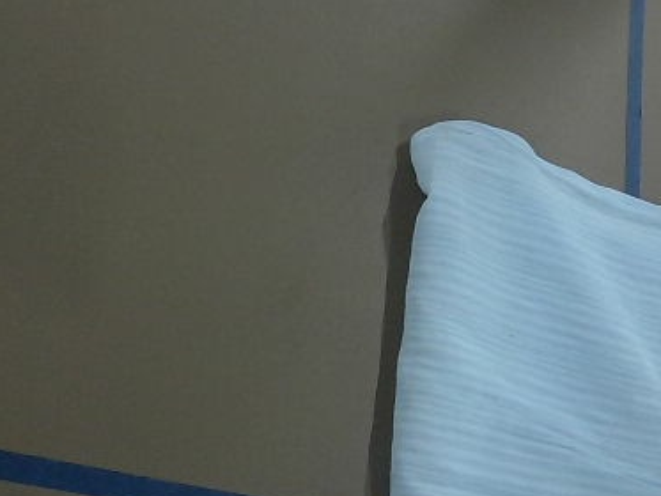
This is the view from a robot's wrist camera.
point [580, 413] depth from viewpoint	38.7 cm
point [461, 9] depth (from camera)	42.7 cm
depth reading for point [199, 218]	34.8 cm
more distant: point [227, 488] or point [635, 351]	Point [635, 351]
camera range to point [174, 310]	33.4 cm
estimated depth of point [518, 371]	38.1 cm
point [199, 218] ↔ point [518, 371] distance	16.1 cm
